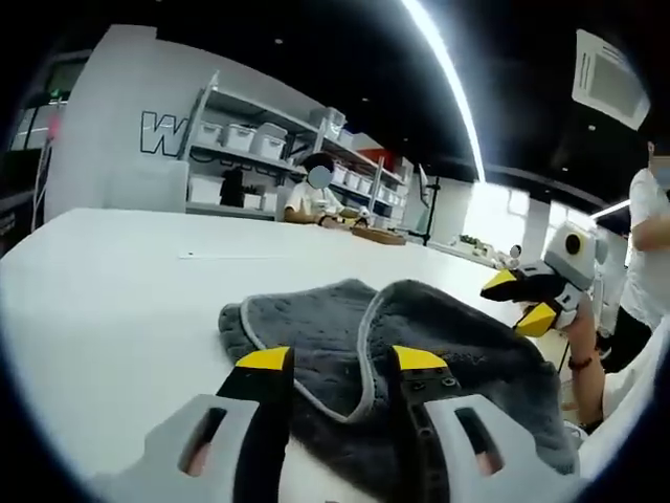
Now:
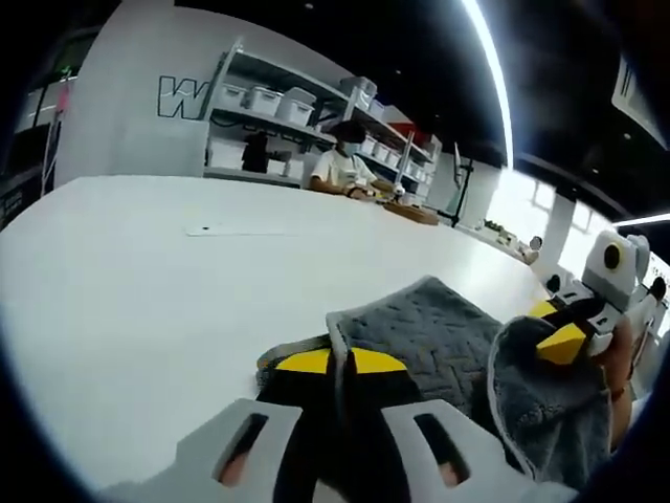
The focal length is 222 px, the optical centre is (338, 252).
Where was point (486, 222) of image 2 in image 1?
[461, 237]
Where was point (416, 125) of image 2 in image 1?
[386, 149]
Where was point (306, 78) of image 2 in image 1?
[277, 113]
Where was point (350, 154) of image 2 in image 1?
[320, 185]
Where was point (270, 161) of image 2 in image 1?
[247, 196]
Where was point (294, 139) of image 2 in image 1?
[268, 173]
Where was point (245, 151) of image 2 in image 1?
[222, 186]
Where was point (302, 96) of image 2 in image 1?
[273, 131]
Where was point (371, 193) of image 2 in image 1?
[340, 220]
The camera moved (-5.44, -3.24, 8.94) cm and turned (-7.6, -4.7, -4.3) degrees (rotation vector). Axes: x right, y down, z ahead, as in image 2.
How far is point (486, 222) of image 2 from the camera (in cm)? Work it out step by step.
Match in image 1: (461, 237)
Lens distortion: too large to triangulate
Depth ≈ 314.6 cm
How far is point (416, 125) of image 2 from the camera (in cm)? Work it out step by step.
Match in image 1: (386, 149)
Lens distortion: too large to triangulate
Depth ≈ 412.1 cm
